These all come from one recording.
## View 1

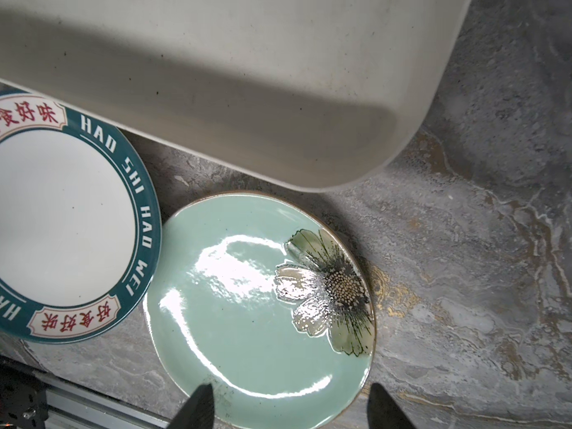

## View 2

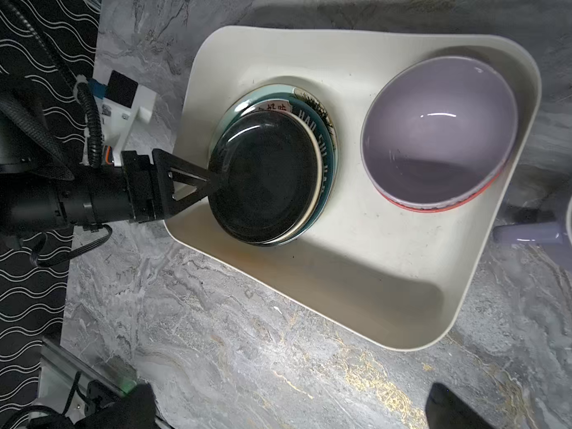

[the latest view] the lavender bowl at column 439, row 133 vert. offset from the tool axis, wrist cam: 5.4cm up
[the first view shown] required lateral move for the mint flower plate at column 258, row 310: left
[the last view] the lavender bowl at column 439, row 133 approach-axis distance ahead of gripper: 21.8cm
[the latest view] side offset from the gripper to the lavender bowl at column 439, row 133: 14.6cm right
